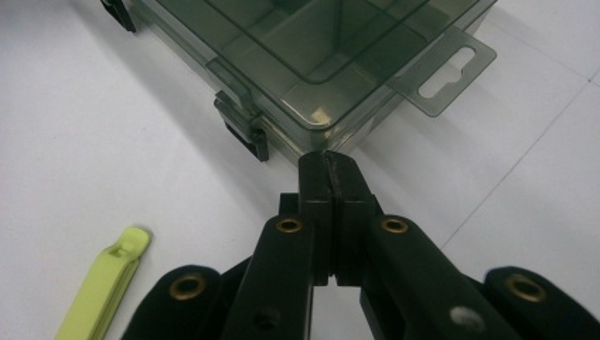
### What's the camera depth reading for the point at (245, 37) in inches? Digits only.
4

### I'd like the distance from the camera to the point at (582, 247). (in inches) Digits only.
5

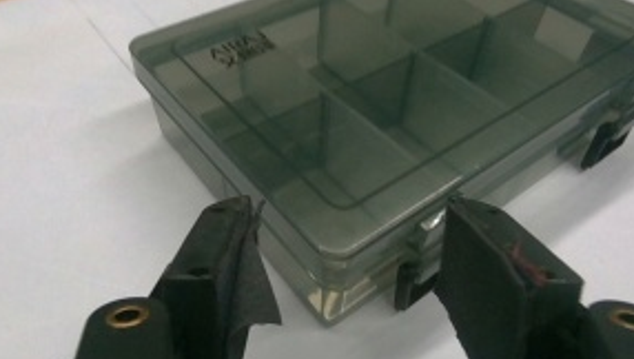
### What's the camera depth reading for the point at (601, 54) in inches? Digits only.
8

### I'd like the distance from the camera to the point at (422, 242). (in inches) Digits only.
6

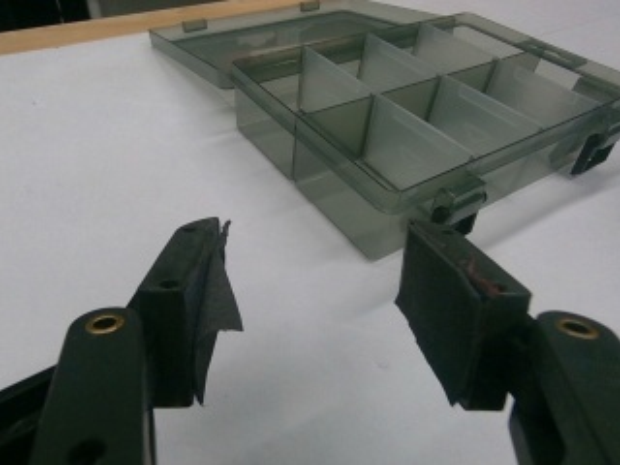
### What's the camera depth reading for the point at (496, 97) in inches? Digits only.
11

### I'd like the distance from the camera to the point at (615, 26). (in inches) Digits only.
17

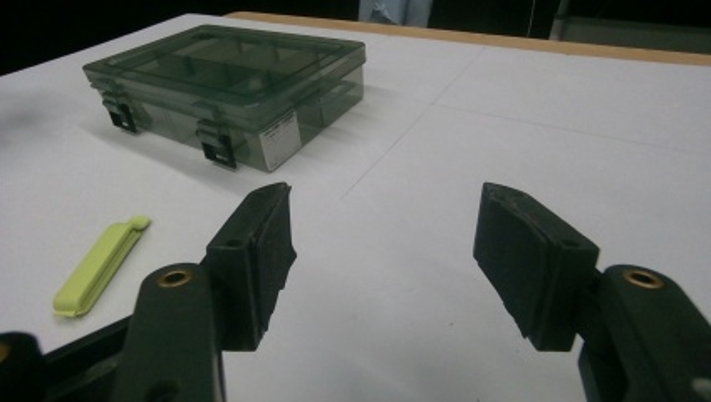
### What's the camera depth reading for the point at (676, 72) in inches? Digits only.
12

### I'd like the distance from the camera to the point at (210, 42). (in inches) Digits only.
13

